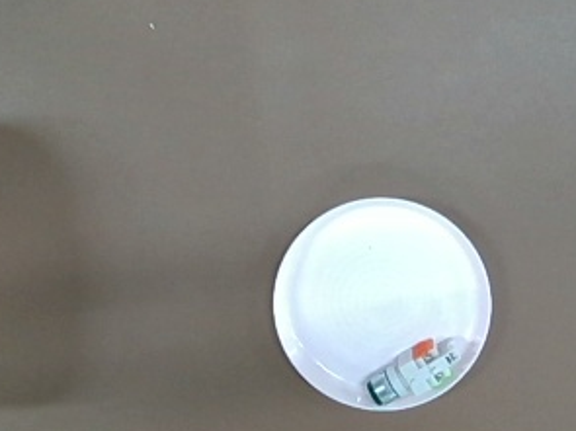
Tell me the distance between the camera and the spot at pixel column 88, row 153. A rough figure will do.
The spot at pixel column 88, row 153 sits about 68 centimeters away.
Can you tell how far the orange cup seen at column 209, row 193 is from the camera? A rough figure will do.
I can't tell, because I don't see any orange cup.
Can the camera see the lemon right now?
no
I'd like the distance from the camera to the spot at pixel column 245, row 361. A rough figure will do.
It's roughly 67 centimeters from the lens.
